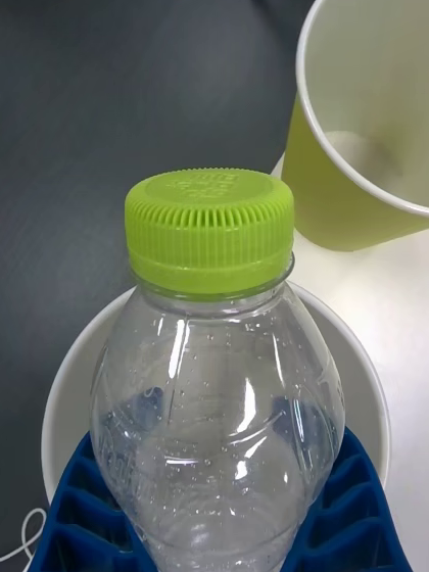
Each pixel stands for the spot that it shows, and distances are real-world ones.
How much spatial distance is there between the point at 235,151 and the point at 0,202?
747 millimetres

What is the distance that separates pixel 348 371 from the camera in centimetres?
26.2

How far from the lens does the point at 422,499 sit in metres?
0.45

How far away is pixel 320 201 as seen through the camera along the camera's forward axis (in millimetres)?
351

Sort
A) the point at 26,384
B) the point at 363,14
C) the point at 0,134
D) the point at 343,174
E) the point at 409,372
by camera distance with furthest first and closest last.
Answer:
the point at 0,134 > the point at 26,384 > the point at 409,372 > the point at 363,14 > the point at 343,174

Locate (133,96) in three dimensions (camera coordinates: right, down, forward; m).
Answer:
(-0.261, -0.611, 1.284)

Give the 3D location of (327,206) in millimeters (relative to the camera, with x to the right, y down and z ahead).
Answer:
(99, -69, 349)

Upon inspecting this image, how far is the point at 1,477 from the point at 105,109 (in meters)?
1.15

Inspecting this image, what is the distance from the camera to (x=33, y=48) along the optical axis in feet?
4.32

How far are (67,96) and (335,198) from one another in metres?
1.25

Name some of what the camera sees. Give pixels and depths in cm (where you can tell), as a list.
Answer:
- gray bin (59, 401): 24.3 cm
- clear ribbed plastic bottle (218, 412)
- lime-green cap (209, 228)

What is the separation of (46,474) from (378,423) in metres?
0.20

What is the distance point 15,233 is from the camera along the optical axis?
4.029 feet

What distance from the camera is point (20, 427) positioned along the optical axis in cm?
116.1

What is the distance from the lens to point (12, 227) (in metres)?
1.23

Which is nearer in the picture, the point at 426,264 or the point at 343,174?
the point at 343,174

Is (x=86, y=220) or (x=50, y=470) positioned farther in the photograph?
(x=86, y=220)

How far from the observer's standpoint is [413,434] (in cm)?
46.3
